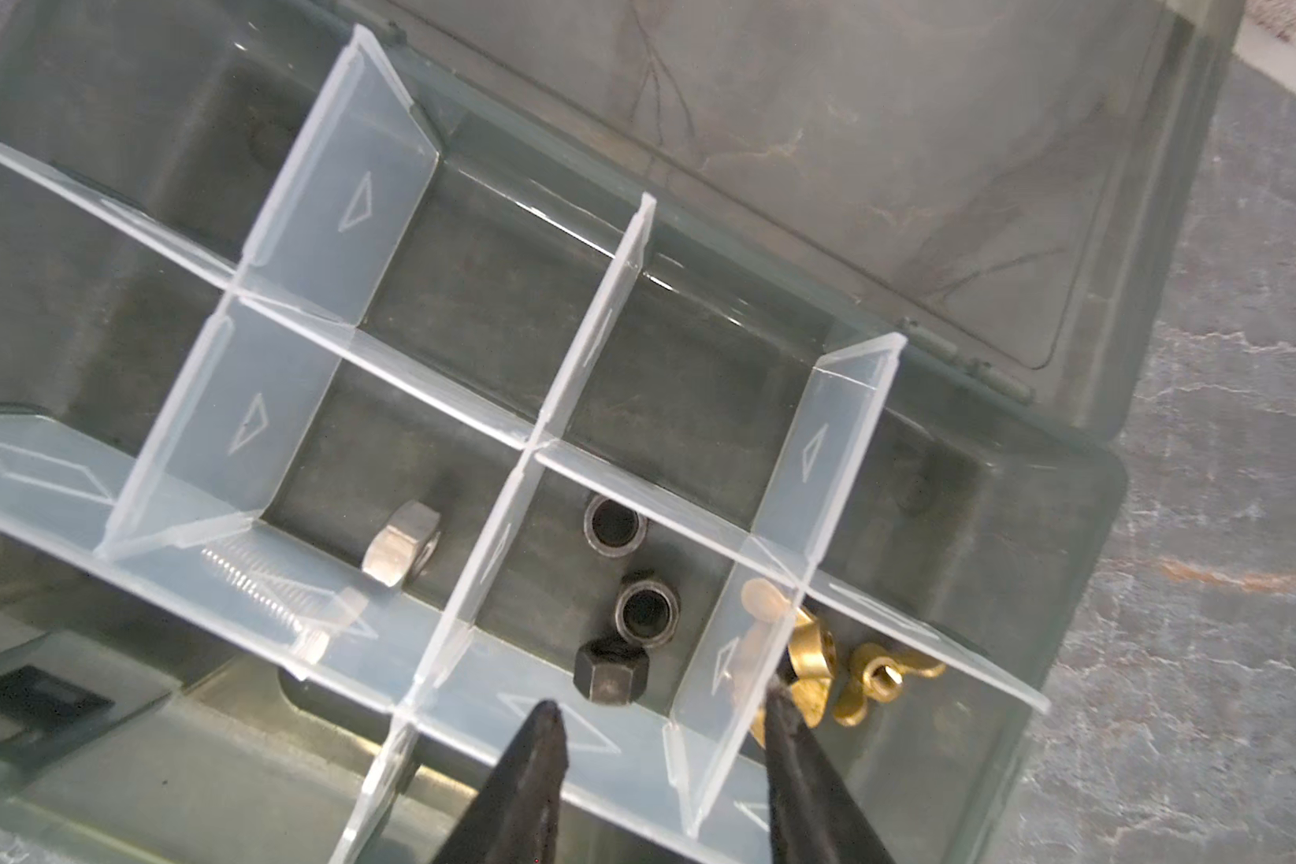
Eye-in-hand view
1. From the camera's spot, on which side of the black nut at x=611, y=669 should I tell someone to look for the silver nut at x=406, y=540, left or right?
left
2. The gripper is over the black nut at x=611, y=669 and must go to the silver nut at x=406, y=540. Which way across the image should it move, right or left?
left
